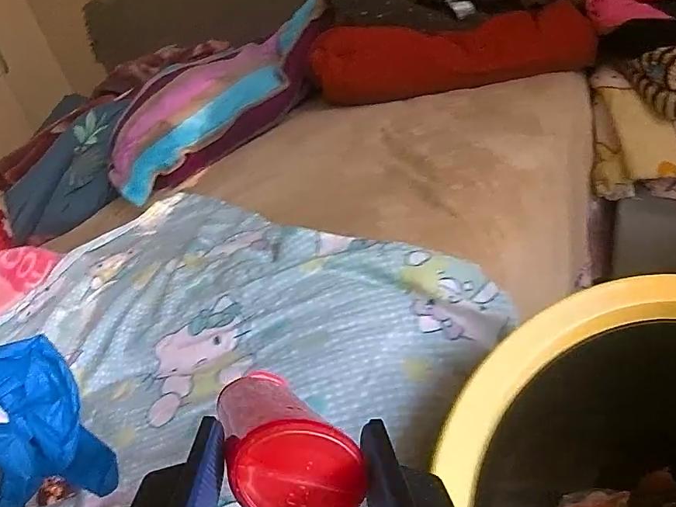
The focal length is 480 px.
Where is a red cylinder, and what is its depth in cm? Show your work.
Position in the image: (294, 472)
Edges: (240, 506), (317, 416)
Apparent size = √((317 − 240)² + (506 − 416)²) = 118 px
Real size ≈ 2.8 cm
Depth = focal length × real size / apparent size = 480 × 2.8 / 118 = 11.4 cm
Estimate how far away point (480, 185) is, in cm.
44.7
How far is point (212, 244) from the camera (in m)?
0.54
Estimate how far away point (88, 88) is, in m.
2.54
